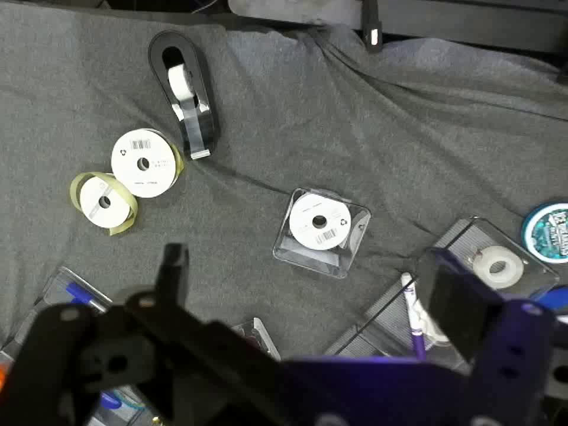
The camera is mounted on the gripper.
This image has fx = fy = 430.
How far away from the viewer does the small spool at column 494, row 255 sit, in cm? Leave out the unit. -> 58.3
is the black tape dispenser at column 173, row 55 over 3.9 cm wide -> Yes.
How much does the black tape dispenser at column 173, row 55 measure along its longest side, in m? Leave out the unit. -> 0.158
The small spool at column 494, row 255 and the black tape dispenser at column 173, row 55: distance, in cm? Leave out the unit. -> 50.0
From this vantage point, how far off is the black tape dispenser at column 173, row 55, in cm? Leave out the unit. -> 55.2
